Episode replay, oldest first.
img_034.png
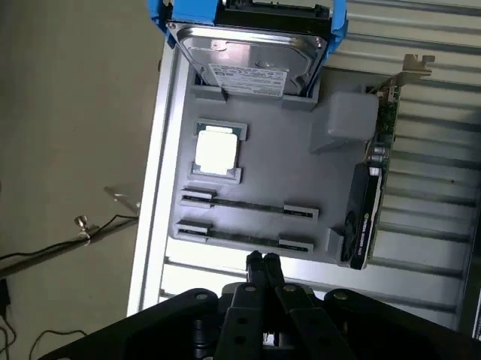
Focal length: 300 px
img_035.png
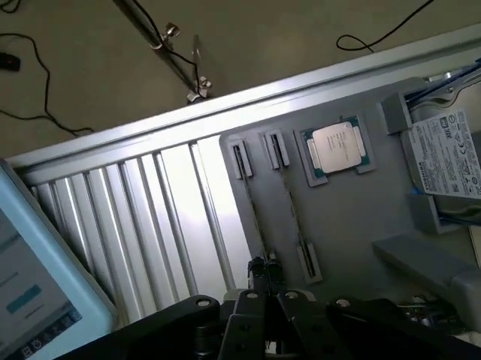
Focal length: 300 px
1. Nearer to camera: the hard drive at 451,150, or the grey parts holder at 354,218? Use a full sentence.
The nearer to the camera, of the hard drive at 451,150 and the grey parts holder at 354,218, is the hard drive.
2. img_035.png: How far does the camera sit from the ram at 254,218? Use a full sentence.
Along the camera's viewing axis, the ram at 254,218 is 28.6 centimeters out.
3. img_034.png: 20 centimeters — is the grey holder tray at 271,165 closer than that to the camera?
No
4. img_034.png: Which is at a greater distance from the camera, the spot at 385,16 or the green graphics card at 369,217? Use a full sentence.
In terms of distance to the camera, between the spot at 385,16 and the green graphics card at 369,217 the larger belongs to the spot at 385,16.
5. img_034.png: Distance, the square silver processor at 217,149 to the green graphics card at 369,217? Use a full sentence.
From the square silver processor at 217,149 to the green graphics card at 369,217 it is 16.1 centimeters.
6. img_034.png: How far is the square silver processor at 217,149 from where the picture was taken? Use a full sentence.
Seen from the camera, the square silver processor at 217,149 lies at a depth of 31.3 centimeters.
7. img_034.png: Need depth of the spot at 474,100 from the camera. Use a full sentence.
The range from the camera to the spot at 474,100 is 30.8 centimeters.
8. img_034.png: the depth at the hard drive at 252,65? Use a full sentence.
The hard drive at 252,65 appears at a camera distance of 21.9 centimeters.
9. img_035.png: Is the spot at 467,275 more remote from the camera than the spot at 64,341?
No
